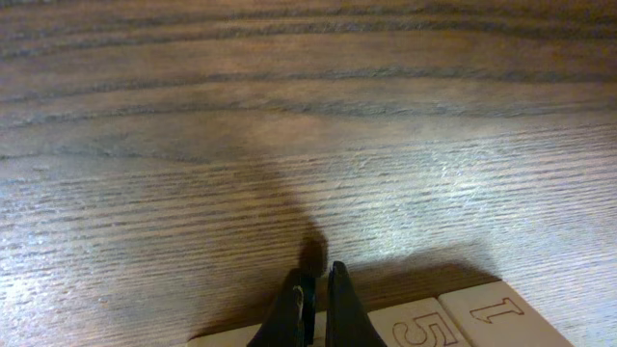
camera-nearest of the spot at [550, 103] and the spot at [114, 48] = spot at [114, 48]
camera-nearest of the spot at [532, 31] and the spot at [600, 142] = spot at [532, 31]
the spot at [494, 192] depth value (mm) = 104
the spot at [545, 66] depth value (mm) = 88
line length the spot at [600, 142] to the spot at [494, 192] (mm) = 40
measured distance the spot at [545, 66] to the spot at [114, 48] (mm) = 110
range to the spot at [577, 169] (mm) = 108
